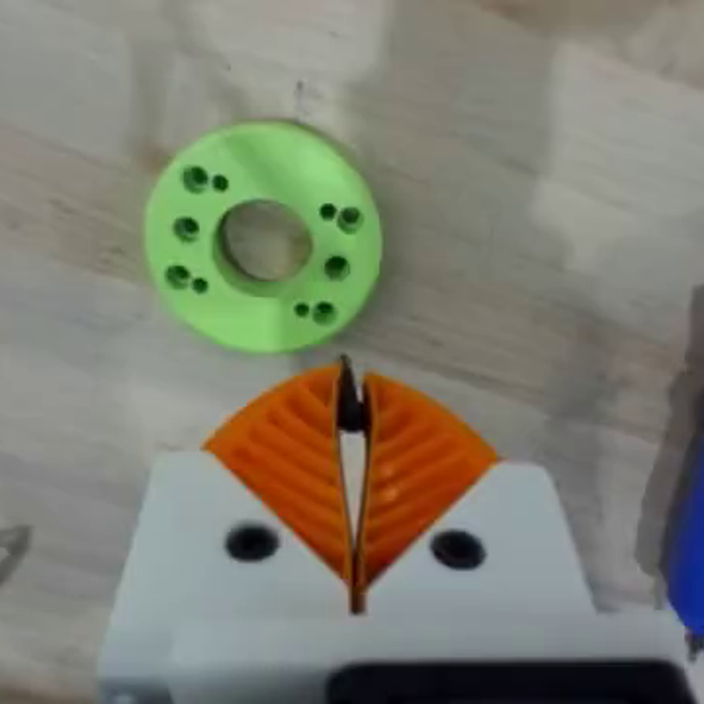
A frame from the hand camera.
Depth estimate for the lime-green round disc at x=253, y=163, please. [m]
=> 0.256 m, roughly.
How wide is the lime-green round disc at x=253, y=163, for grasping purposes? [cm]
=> Approximately 8.8 cm.
